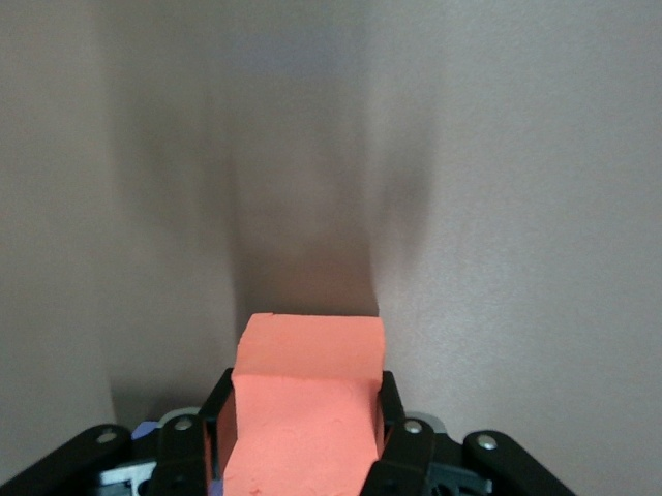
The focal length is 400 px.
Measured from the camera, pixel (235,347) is 8 in away.
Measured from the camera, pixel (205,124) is 7 in away.
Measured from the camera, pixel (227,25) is 7 in away.
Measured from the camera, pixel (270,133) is 7 in away.
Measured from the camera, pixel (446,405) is 8 in away.
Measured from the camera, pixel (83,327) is 8 in away.
